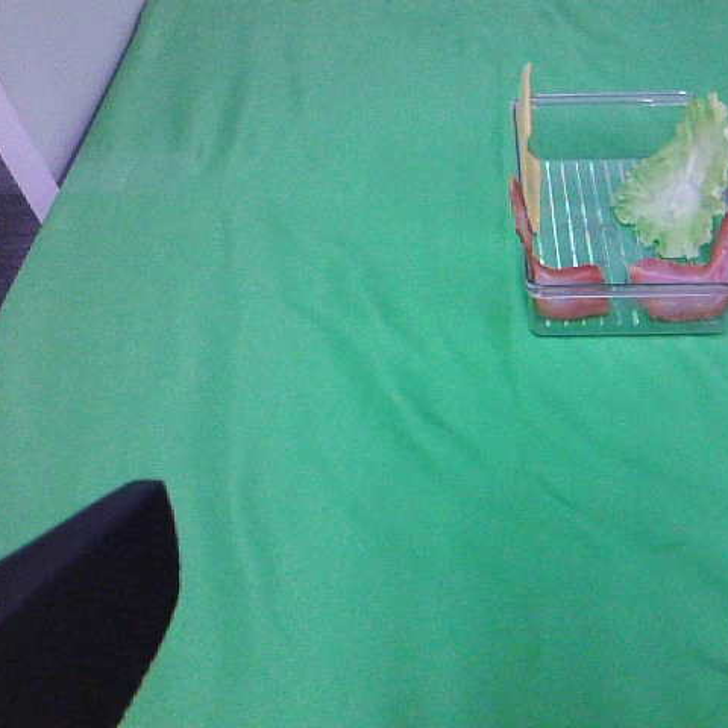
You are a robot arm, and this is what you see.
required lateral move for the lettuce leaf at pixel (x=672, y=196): right
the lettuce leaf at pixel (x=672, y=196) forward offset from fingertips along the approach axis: 417 mm
